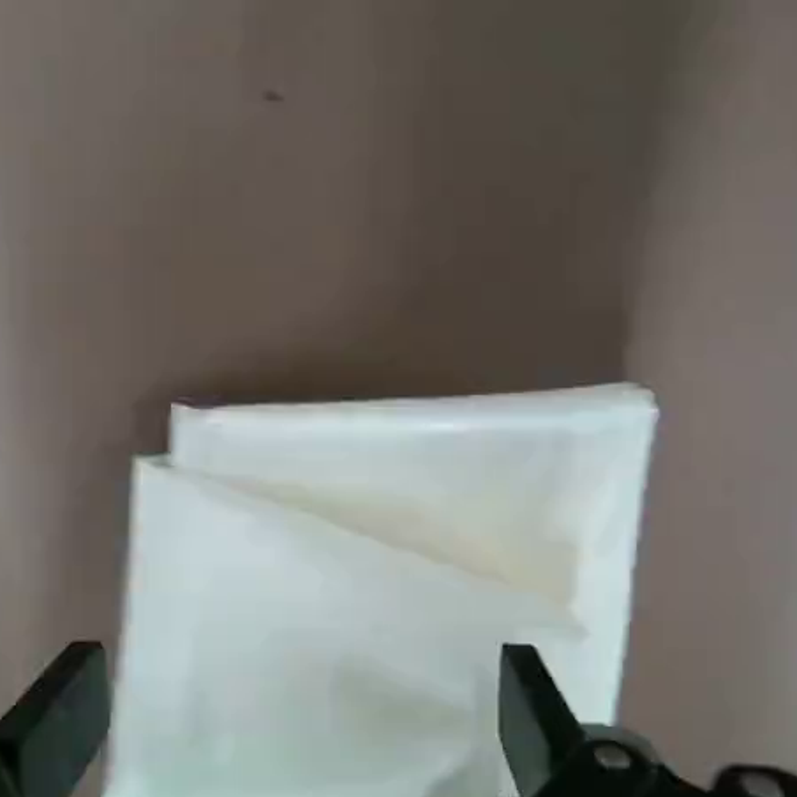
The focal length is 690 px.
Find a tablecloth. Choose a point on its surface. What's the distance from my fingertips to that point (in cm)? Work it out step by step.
Where the fingertips would meet: pixel (307, 655), depth ≈ 15.6 cm
Tablecloth: pixel (376, 584), depth ≈ 20.8 cm
Forward = object depth - fingertip depth = 20.8 - 15.6 = 5.2 cm
Right of the fingertips ≈ 1.8 cm
Down from the fingertips ≈ -0.5 cm
Straight-line distance = √(forward² + right² + down²) = √(5.2² + 1.8² + (-0.5)²) = 5.5 cm
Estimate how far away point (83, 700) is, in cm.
13.1
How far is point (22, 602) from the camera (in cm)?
25.7
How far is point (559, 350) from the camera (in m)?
0.27
